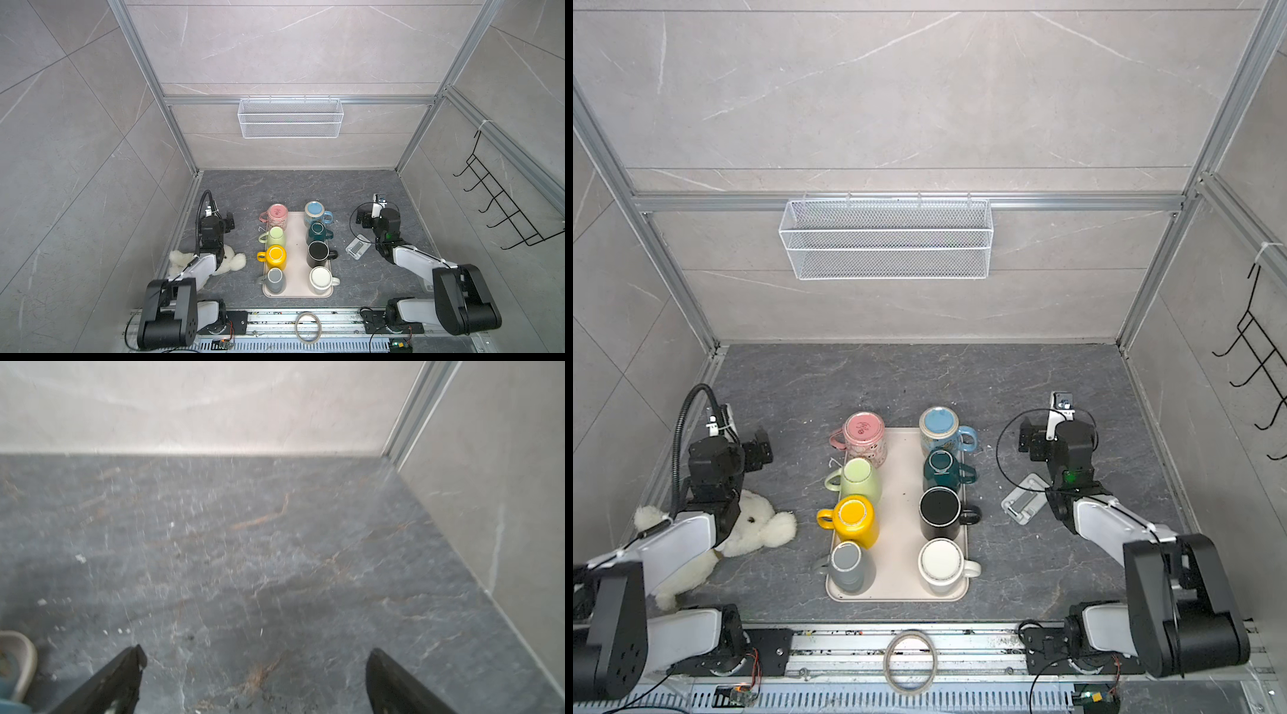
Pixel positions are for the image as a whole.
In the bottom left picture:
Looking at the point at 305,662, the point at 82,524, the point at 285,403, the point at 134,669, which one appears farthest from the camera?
the point at 285,403

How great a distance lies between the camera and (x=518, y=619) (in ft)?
1.066

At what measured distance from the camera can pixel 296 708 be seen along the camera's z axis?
0.198 metres

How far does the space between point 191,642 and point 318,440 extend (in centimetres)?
40.0

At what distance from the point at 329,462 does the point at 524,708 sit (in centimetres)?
34.8

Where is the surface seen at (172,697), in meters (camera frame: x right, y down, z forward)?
(-0.092, 0.125, 0.186)

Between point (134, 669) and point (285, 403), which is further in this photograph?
point (285, 403)

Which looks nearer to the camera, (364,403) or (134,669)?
(134,669)

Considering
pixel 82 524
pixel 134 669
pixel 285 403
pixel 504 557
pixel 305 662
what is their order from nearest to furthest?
pixel 134 669
pixel 305 662
pixel 82 524
pixel 504 557
pixel 285 403

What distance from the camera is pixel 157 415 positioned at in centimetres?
36.9

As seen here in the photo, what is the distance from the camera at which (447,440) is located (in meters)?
0.401

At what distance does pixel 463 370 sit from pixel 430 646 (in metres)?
0.374

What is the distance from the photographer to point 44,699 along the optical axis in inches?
6.60

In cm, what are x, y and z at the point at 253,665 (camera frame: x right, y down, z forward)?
(-2.8, 10.8, 21.1)

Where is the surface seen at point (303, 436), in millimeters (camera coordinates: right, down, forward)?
(37, -185, 446)

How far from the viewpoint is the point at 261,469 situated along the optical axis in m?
0.392

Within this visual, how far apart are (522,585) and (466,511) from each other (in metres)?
0.109

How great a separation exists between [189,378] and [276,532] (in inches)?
10.73

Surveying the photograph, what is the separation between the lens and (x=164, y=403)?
14.17 inches

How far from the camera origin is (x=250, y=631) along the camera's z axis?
0.228 m

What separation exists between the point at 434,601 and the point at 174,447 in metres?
0.456

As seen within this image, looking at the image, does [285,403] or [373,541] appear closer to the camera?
[373,541]

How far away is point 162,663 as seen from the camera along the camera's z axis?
0.198 metres
